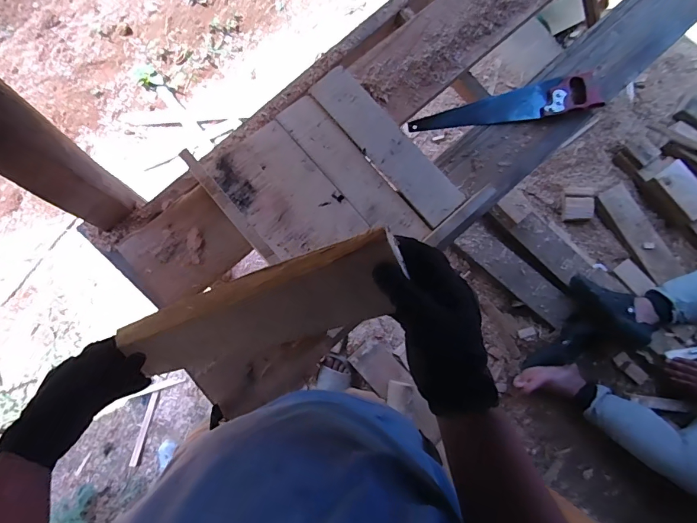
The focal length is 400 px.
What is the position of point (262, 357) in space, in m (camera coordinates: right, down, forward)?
(-0.155, 0.172, 0.721)

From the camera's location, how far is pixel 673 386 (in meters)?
1.364

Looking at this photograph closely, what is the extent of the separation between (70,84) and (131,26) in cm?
43.4

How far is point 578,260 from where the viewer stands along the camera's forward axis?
145.8 cm

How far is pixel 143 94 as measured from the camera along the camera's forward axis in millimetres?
2100

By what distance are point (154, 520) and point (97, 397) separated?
11.81 inches

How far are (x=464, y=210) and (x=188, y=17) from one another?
2197mm

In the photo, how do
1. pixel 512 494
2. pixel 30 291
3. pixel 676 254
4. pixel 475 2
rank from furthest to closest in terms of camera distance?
pixel 30 291, pixel 676 254, pixel 475 2, pixel 512 494

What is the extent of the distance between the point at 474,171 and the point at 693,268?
4.121ft

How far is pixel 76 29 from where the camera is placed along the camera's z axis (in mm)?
2058

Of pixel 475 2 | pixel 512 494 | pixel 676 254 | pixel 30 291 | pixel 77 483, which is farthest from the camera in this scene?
pixel 30 291

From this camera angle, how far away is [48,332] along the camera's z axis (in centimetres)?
167.3

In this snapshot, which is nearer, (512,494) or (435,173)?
(512,494)

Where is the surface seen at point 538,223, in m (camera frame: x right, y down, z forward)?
(0.707, -0.142, 1.494)

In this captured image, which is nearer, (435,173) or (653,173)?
(435,173)

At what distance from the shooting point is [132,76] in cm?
208.9

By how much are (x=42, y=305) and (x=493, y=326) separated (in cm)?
186.5

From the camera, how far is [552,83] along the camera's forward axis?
34.66 inches

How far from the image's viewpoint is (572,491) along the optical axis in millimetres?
1341

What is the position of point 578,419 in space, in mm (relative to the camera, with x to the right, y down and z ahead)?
(776, 532, 1353)

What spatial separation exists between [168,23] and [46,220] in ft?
3.951

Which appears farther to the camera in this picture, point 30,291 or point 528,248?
point 30,291

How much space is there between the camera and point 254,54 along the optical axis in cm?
230.9
